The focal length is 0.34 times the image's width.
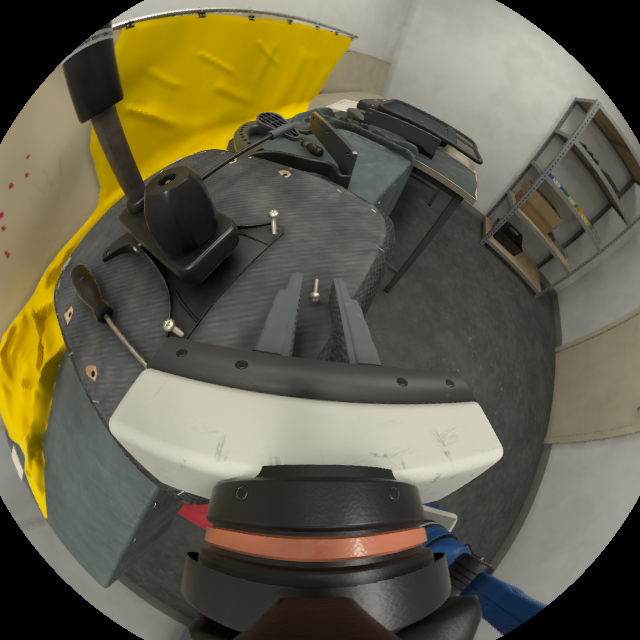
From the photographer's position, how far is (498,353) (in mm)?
1167

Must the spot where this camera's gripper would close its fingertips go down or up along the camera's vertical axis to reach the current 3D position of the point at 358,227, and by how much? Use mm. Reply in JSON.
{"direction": "up", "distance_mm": 88}

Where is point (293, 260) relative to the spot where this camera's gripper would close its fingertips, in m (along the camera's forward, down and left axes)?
(0.023, -0.033, 0.025)

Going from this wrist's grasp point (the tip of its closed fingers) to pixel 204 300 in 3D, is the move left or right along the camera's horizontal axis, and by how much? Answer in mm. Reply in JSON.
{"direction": "left", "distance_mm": 110}

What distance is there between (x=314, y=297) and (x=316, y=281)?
0.068 feet

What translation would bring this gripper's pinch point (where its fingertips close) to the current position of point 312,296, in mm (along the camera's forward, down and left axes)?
(-2, 9, 4)

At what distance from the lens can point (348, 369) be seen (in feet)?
0.26

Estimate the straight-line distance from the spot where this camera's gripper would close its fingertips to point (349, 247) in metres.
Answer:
0.08

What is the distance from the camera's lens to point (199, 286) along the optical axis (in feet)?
0.66

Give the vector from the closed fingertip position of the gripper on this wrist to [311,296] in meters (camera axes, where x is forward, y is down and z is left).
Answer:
(-0.001, 0.009, 0.005)

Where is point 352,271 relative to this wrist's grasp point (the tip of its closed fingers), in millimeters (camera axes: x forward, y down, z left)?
(28, -22, -39)

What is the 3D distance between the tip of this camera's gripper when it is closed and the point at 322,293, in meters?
0.02

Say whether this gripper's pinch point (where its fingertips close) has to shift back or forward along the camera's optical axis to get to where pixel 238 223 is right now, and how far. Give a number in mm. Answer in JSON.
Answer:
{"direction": "forward", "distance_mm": 34}

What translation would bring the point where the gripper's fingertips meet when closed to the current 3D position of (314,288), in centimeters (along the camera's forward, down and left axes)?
(0.6, 0.0, 0.2)

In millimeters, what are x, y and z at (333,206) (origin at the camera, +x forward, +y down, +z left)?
(273, -155, -18)

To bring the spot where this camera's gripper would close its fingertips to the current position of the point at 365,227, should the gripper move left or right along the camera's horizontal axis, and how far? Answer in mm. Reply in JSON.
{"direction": "right", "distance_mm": 62}

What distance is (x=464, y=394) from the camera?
7.3cm

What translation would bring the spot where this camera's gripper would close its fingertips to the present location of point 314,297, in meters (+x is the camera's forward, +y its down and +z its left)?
(-0.001, 0.010, 0.002)
